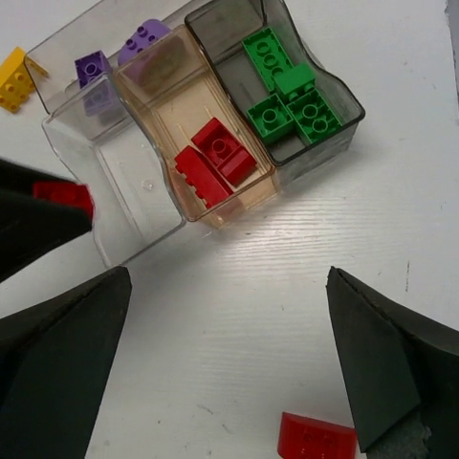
(1) Claim one: the yellow lego @ (9, 88) sits left of the purple lego @ (153, 29). Claim two: the yellow lego @ (9, 88) sits right of the purple lego @ (153, 29). Which claim is false, the second claim or the first claim?
Solution: The second claim
(2) Suppose the purple lego @ (153, 29) is to be moved into the yellow lego @ (9, 88)'s column of the photo. Is the needed shift toward the left?
Solution: Yes
